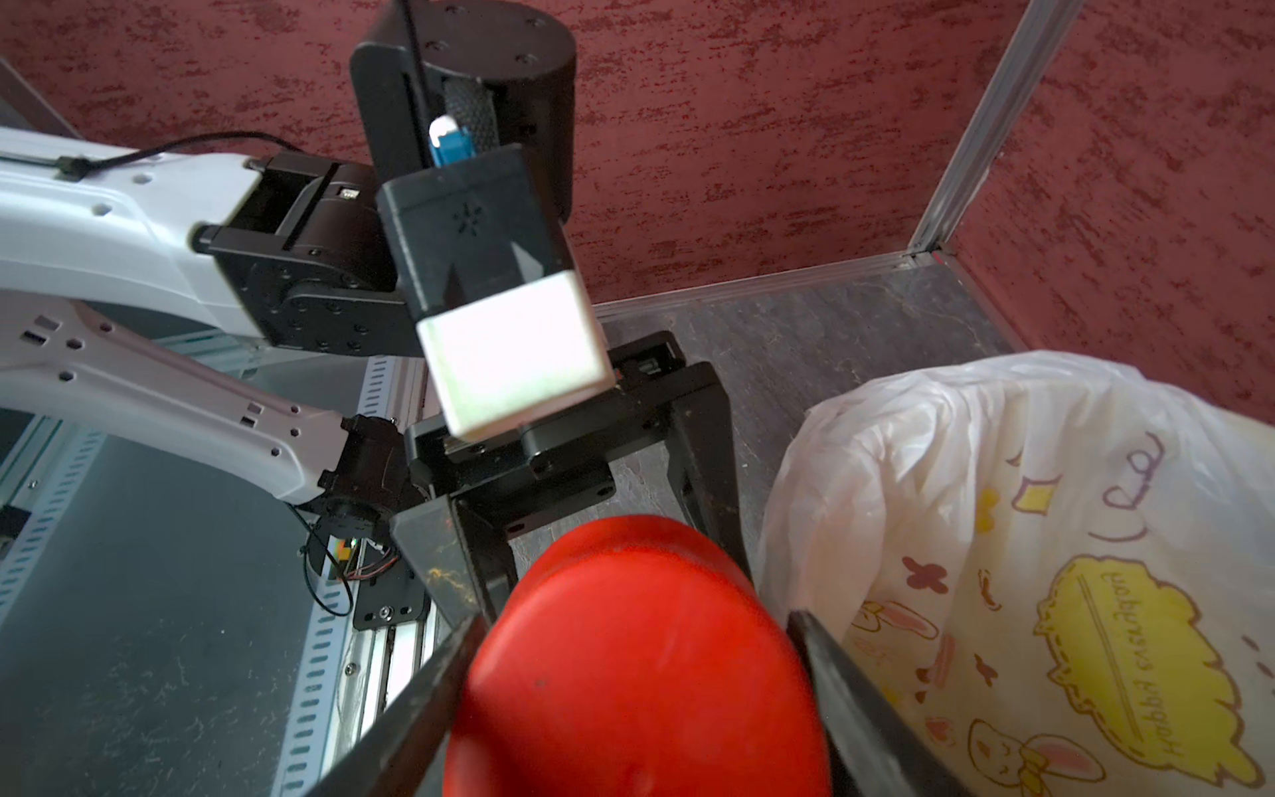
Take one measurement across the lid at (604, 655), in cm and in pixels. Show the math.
Physical span ≈ 5.4 cm
Opposite edges: (476, 655), (798, 655)
Span in pixels = 798 − 476 = 322 px
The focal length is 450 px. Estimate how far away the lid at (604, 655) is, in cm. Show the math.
Depth = focal length × physical span ÷ span in pixels = 450 × 5.4 ÷ 322 = 7.5 cm
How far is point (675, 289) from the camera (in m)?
0.72
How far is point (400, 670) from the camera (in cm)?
42.0
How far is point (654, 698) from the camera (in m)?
0.07
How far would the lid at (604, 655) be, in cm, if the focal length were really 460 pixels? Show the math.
Depth = focal length × physical span ÷ span in pixels = 460 × 5.4 ÷ 322 = 7.7 cm
